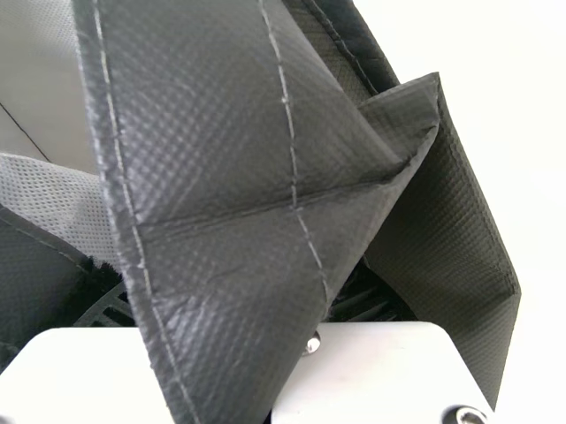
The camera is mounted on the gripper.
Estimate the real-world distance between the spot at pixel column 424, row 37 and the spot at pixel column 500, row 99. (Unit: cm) 8.0 cm
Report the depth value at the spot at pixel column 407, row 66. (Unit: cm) 32.2 cm
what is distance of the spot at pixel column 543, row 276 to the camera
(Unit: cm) 29.1 cm
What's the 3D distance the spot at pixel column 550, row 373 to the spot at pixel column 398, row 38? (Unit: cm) 29.4 cm
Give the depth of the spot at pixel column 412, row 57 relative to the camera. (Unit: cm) 31.1 cm
